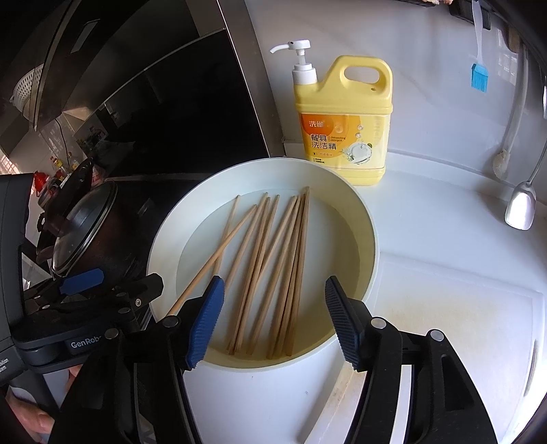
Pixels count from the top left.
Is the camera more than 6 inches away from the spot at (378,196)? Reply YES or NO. YES
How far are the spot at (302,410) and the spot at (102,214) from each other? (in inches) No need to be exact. About 14 inches, straight-line.
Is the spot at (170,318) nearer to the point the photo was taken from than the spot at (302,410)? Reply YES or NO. YES
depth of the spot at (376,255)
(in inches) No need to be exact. 7 inches from the camera.
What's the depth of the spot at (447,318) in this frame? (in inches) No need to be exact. The spot at (447,318) sits about 7 inches away.
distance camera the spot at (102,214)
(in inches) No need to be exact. About 8 inches from the camera.
